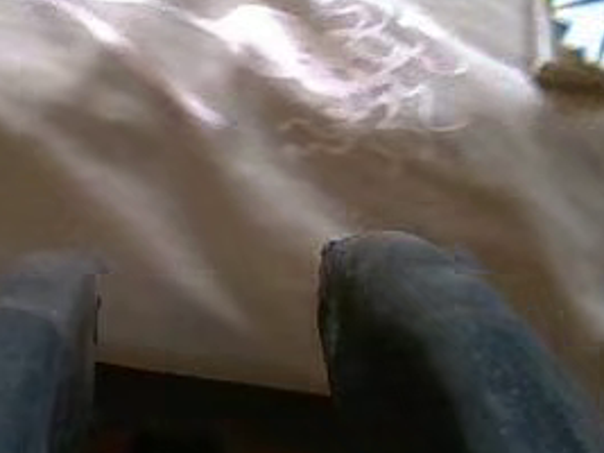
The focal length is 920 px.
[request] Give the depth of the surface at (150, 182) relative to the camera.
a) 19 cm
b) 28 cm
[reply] b
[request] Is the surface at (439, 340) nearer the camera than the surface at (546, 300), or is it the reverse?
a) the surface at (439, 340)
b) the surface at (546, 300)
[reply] a
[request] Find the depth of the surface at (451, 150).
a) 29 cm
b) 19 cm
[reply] a
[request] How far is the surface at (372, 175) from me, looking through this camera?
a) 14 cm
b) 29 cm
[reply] b
